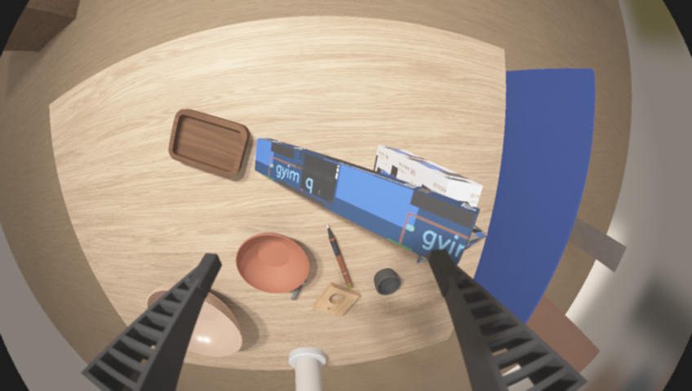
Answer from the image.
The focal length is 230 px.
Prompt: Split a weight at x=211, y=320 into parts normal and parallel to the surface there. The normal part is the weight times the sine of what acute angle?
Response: Approximately 84 degrees.

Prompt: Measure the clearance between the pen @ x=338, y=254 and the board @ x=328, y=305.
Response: Approximately 0.5 cm.

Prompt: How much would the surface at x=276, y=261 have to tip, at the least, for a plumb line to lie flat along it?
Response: Approximately 90 degrees.

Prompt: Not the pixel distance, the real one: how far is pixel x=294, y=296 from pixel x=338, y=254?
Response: Approximately 11.7 cm.

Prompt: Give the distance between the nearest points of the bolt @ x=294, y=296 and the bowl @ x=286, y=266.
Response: Approximately 2.1 cm.

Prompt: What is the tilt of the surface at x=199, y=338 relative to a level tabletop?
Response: Approximately 52 degrees.

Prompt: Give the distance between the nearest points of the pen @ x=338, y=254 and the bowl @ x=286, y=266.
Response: Approximately 4.4 cm.

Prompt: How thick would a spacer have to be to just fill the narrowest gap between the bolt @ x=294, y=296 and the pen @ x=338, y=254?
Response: Approximately 6.0 cm.

